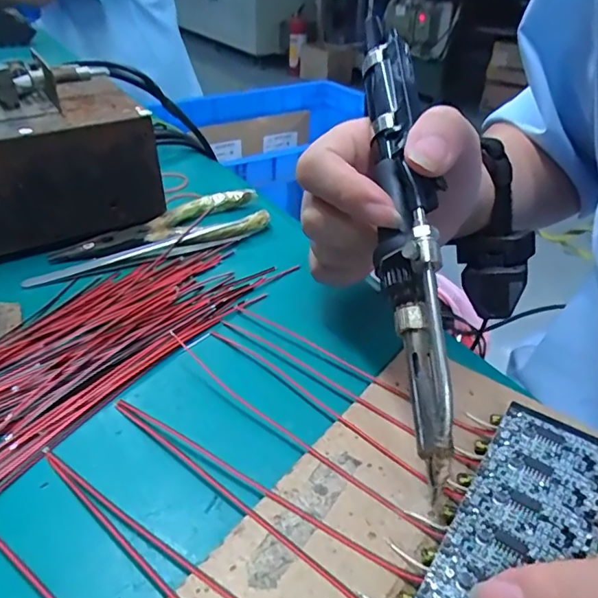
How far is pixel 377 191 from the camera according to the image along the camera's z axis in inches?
7.22

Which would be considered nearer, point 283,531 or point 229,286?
point 283,531

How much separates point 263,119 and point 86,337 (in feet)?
3.71

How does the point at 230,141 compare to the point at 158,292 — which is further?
the point at 230,141

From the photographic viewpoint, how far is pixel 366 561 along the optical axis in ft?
0.49

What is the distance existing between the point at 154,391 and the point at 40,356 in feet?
0.17

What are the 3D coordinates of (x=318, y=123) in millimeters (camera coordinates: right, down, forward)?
(52, -481, 1368)

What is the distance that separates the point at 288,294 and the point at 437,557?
0.15 meters

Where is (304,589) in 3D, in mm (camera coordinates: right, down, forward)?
(2, 83, 142)

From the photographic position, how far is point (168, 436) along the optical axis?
183 millimetres

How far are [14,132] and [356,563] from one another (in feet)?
0.84

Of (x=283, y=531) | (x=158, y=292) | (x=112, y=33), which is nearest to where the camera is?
(x=283, y=531)

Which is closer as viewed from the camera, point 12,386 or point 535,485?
point 535,485

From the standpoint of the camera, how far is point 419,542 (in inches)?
6.03

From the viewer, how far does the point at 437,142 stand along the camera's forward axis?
0.585ft

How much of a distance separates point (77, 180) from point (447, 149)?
0.21m

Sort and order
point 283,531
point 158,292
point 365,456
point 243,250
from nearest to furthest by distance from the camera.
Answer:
point 283,531 → point 365,456 → point 158,292 → point 243,250

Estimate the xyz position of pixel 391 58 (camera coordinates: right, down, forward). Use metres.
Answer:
(0.040, -0.104, 0.217)

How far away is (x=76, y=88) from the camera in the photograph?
0.30m

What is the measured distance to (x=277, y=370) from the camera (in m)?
0.22

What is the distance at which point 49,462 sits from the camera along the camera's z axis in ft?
0.57

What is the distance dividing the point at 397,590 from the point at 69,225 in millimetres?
255

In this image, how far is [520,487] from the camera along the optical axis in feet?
0.53
